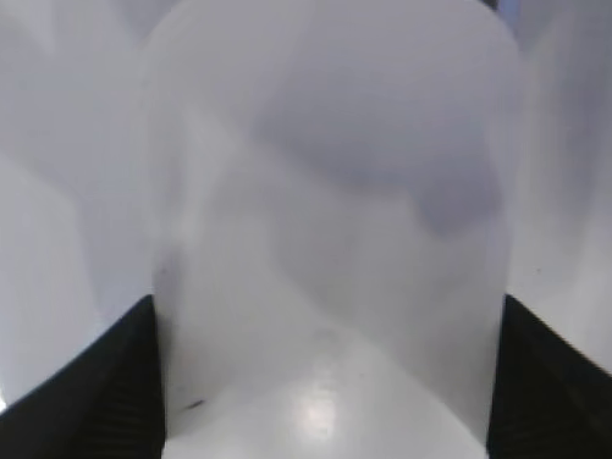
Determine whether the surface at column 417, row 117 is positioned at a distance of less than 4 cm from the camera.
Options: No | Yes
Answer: No
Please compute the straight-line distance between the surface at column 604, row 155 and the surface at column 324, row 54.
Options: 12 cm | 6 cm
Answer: 12 cm
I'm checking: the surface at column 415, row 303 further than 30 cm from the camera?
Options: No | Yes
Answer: No
